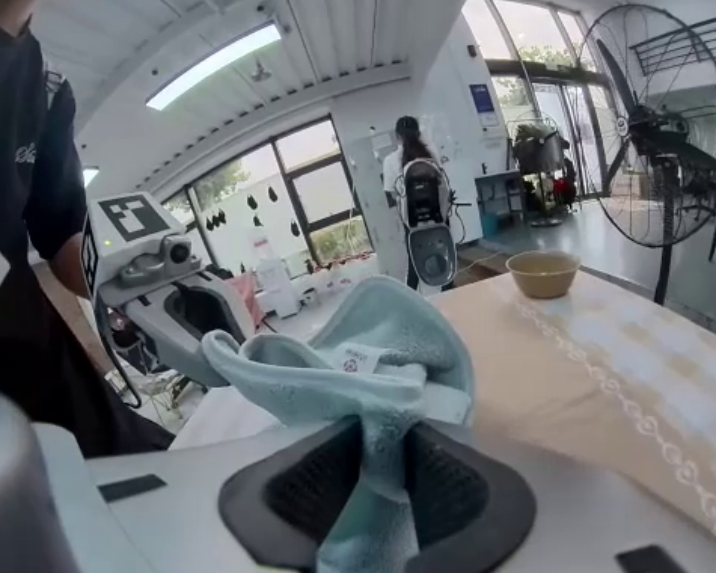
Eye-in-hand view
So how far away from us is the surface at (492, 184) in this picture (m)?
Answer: 2.763m
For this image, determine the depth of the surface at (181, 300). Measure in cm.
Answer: 17.5cm
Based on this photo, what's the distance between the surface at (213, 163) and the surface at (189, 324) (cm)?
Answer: 415.9cm
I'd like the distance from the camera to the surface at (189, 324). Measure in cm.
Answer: 15.3cm
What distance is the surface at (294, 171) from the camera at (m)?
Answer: 3.249m
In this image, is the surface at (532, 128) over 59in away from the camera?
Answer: yep
